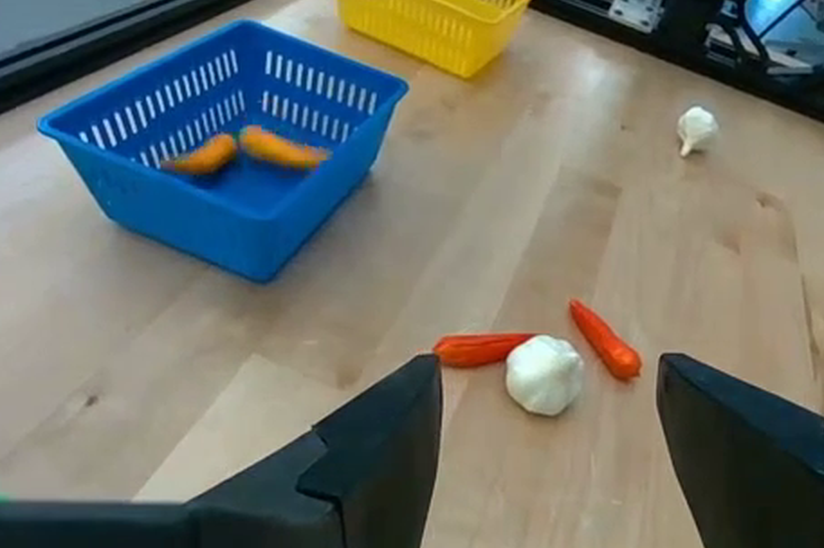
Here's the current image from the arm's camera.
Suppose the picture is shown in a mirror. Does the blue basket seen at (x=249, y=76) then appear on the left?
No.
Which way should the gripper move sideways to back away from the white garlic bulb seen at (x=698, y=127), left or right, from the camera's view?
Left.
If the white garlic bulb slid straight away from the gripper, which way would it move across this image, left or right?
Right.
